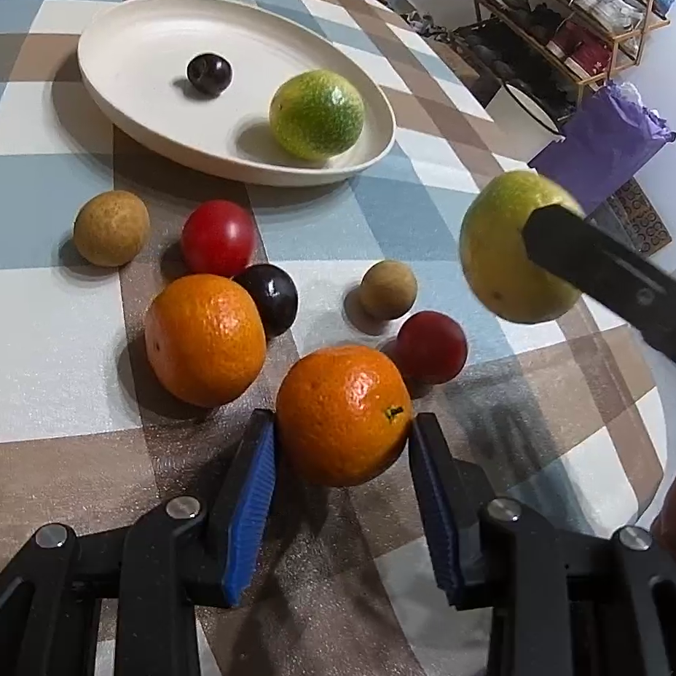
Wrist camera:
For this photo, is the yellow-green fruit at (111, 230) or the lime at (317, 111) closer to the camera?
Answer:
The yellow-green fruit.
Would the yellow fruit at (390, 283) go between two walls 0.54 inches apart? Answer yes or no.
Answer:
No.
Range to the yellow fruit at (390, 283) (inches)?
Answer:
9.8 inches.
